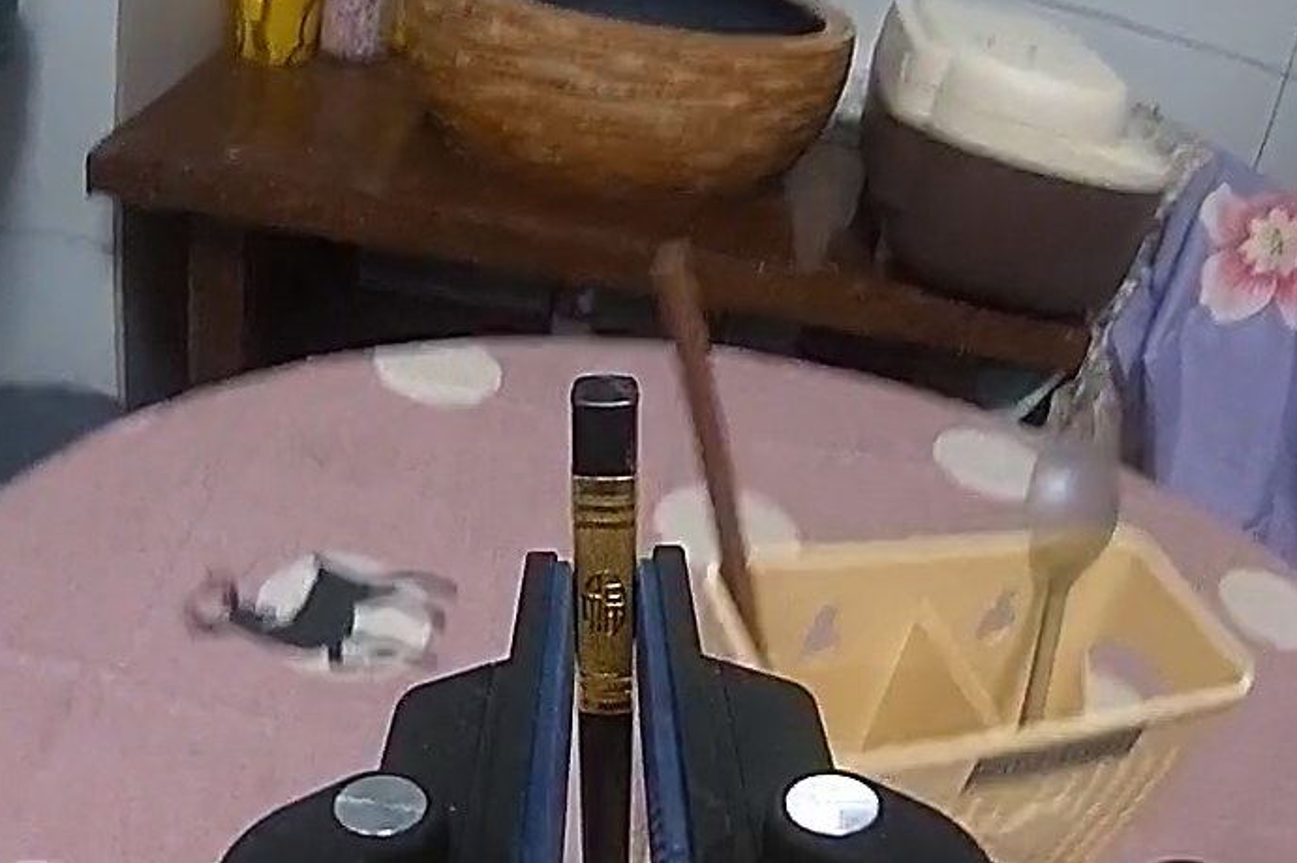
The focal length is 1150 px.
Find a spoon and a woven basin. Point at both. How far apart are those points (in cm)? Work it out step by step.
Spoon: pixel (1076, 475), depth ≈ 31.4 cm
Woven basin: pixel (586, 68), depth ≈ 83.0 cm
Gap across the image ≈ 26.4 cm
Depth gap = 83.0 − 31.4 = 51.6 cm
Straight-line distance = √(gap across the image² + depth gap²) = √(26.4² + 51.6²) = 58.0 cm
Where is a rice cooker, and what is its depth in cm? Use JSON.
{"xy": [1014, 171], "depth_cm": 77.8}
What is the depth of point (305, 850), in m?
0.07
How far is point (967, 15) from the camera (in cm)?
91.6
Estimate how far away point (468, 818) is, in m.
0.08
